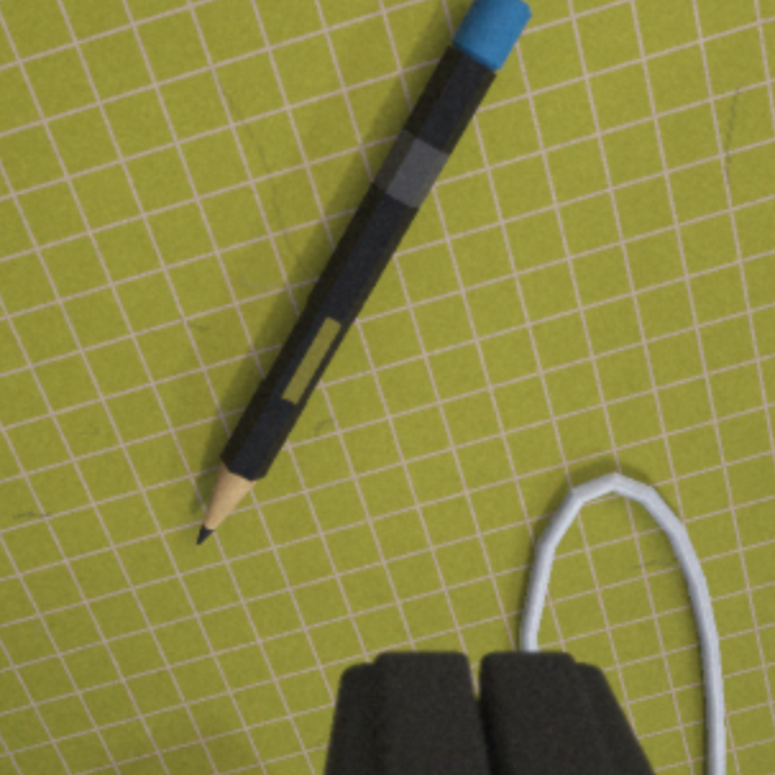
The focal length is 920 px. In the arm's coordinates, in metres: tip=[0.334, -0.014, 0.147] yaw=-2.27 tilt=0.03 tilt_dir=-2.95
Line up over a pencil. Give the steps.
Pencil: pixel (369, 244)
Where the gripper would land: (398, 359)
Gap right in the picture ≈ -0.006 m
Gap up in the picture ≈ 0.026 m
Picture right, in the arm's axes = (cos(yaw), sin(yaw)) = (cos(-2.27), sin(-2.27)) = (-0.644, -0.765)
Picture up, in the arm's axes = (-sin(yaw), cos(yaw)) = (0.765, -0.644)
Move = gap right · picture right + gap up · picture up = -0.006 · (-0.644, -0.765) + 0.026 · (0.765, -0.644) = (0.024, -0.012) m
Target = tip + move = (0.334, -0.014) + (0.024, -0.012) = (0.358, -0.026) m
Length of the move = √(0.024² + (-0.012)²) = 0.027 m
Lined up before moving (within 0.02 m)? 0.027 ≥ 0.02, so no
